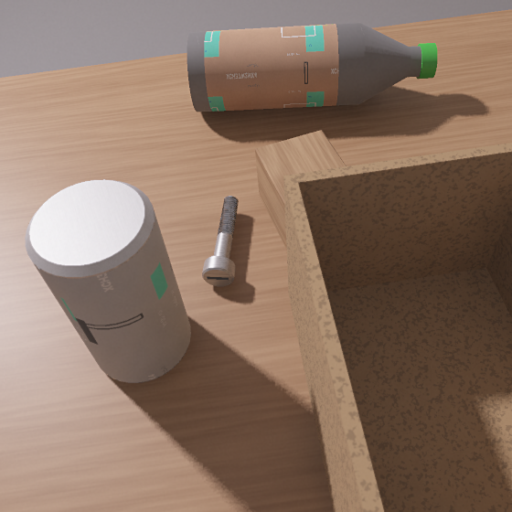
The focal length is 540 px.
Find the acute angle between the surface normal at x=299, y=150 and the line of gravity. Approximately 0°.
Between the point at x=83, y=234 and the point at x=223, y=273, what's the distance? Approximately 12.9 cm.
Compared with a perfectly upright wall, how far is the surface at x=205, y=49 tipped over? Approximately 65°.
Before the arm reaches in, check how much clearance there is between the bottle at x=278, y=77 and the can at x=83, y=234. Approximately 19.4 cm.
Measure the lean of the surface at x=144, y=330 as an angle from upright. Approximately 0°.
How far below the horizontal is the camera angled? Approximately 51°.
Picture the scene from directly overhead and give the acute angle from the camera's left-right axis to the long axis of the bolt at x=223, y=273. Approximately 84°.
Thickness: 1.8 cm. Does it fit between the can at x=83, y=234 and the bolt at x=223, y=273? Yes.
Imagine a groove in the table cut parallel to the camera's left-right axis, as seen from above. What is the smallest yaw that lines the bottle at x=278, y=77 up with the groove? Approximately 1°.
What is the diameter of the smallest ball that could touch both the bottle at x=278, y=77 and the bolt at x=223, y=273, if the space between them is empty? Approximately 10.9 cm.
